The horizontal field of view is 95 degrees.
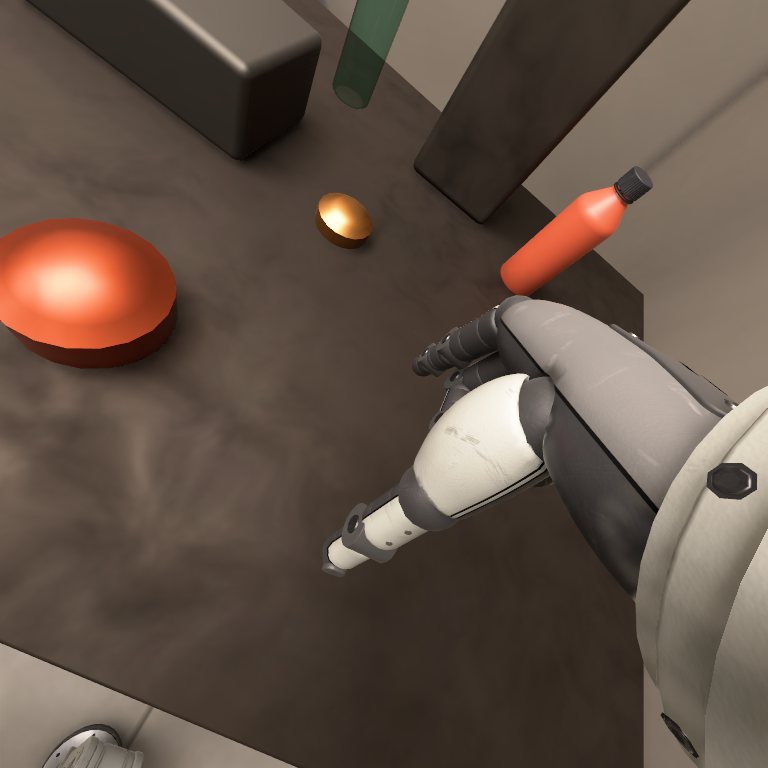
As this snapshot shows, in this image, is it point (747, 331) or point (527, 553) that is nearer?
point (527, 553)

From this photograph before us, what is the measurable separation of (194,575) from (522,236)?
53.7 centimetres

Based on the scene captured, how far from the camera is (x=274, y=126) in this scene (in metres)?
0.335

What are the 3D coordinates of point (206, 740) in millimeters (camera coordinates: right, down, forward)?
(-298, 599, 591)

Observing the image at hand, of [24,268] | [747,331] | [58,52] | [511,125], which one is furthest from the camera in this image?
[747,331]

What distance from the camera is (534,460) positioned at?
2.86 inches

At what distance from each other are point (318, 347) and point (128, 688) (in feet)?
0.745

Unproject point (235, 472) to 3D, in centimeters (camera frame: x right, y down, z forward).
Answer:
(-9.7, 5.8, 23.0)

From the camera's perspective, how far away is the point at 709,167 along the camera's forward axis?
29.83 inches

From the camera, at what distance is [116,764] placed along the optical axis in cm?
40.6

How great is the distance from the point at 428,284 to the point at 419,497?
321mm

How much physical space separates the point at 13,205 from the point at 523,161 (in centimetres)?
44.2

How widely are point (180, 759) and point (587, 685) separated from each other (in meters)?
0.676

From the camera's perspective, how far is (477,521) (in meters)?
0.298

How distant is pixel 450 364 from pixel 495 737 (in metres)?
0.270

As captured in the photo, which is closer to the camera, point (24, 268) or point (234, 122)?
point (24, 268)

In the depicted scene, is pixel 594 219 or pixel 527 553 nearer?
pixel 527 553

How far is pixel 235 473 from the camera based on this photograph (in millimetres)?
230

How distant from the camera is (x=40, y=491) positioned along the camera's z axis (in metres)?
0.186

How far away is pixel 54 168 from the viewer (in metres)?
0.249

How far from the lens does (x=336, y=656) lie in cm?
21.8

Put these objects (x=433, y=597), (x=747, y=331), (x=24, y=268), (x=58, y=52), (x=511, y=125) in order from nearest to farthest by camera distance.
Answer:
(x=24, y=268) < (x=433, y=597) < (x=58, y=52) < (x=511, y=125) < (x=747, y=331)

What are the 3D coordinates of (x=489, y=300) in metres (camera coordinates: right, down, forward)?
(0.125, -0.099, 0.416)
